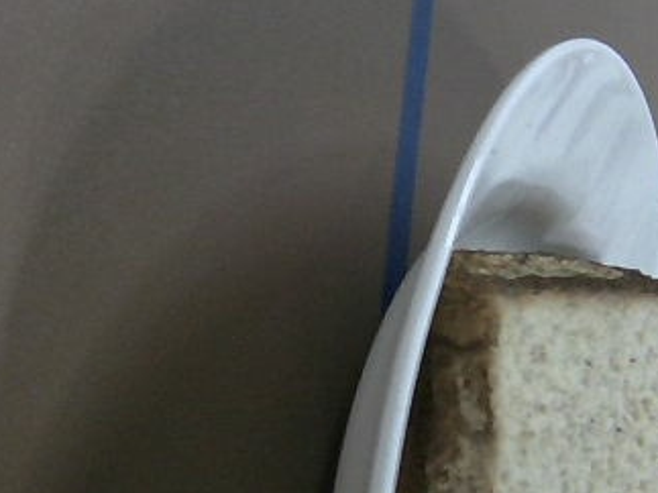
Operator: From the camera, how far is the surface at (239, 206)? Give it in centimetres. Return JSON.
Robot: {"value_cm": 19.2}
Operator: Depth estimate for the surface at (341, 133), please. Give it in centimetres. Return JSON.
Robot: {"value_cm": 22.1}
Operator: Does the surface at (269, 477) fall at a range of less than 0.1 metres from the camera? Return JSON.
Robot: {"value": false}
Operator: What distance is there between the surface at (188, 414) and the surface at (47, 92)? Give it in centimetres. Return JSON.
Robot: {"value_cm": 6.6}
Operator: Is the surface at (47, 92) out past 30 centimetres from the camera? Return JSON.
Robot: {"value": false}
